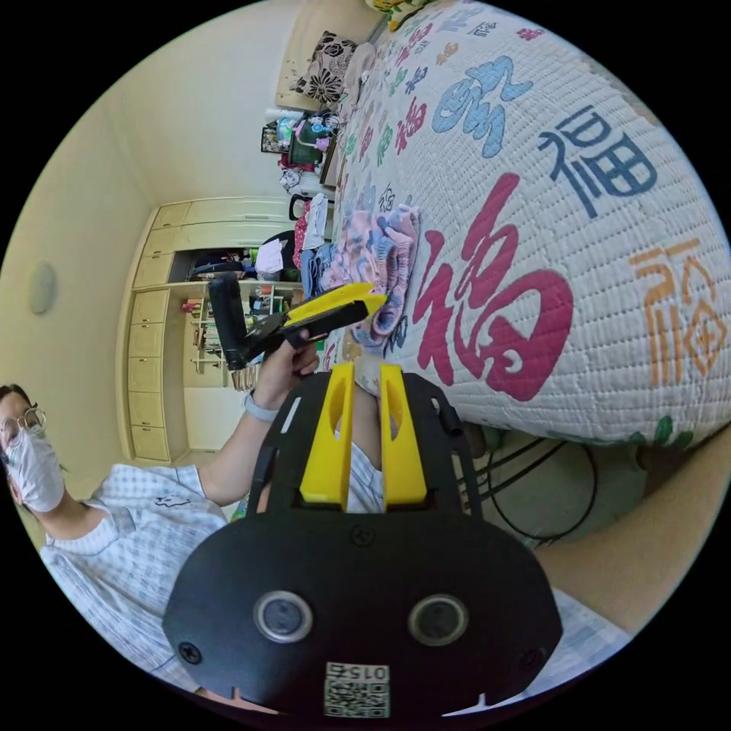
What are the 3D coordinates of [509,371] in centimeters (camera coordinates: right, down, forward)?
(12.2, -0.1, 16.1)

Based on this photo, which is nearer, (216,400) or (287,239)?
(287,239)

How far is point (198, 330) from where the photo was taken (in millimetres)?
2730

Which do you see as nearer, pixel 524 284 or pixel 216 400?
pixel 524 284

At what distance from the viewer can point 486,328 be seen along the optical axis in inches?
6.94

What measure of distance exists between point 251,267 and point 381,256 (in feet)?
10.34

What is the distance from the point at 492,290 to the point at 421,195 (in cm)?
21.1

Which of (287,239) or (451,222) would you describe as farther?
(287,239)

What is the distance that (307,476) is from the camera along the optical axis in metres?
0.06

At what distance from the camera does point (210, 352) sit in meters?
2.83

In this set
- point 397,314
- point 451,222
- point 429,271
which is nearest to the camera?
point 451,222

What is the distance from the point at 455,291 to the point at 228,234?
348.3 cm

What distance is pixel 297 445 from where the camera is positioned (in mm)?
74

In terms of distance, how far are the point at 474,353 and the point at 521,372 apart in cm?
5.5

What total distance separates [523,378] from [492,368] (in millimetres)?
33

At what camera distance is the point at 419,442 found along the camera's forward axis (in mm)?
75

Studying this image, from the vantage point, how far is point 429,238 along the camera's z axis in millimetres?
248

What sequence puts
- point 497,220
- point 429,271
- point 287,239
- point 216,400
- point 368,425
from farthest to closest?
point 216,400 > point 287,239 > point 368,425 > point 429,271 > point 497,220

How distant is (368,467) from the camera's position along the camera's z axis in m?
0.43

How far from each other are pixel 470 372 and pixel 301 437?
0.19 m

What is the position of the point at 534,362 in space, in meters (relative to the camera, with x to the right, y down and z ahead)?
(0.129, -0.007, 0.136)

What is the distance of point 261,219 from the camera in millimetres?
2411

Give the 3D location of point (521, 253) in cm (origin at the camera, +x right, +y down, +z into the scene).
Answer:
(12.3, -9.4, 12.9)
